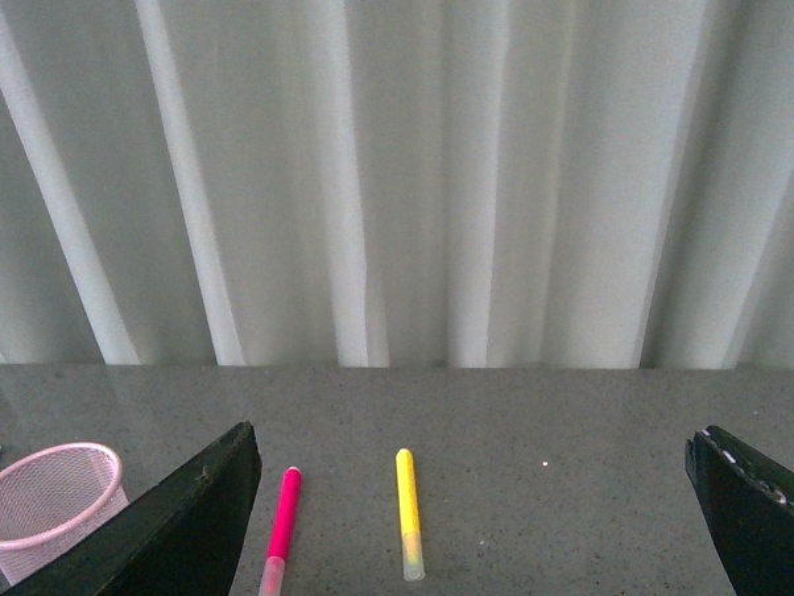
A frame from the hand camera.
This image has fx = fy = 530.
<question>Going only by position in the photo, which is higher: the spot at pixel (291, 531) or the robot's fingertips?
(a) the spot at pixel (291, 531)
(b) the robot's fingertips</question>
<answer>b</answer>
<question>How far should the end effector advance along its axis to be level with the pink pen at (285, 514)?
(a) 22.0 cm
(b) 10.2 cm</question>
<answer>a</answer>
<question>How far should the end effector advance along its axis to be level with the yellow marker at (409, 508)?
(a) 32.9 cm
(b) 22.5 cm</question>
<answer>b</answer>
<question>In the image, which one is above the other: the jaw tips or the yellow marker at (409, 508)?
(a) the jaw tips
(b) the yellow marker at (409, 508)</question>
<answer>a</answer>
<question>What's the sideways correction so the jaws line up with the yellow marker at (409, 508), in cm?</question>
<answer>left by 2.0 cm</answer>
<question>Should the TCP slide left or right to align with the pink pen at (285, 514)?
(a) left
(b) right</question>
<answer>a</answer>
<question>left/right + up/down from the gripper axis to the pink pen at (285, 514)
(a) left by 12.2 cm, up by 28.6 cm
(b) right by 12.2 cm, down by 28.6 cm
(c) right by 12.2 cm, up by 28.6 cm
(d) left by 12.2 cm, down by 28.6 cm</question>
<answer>d</answer>
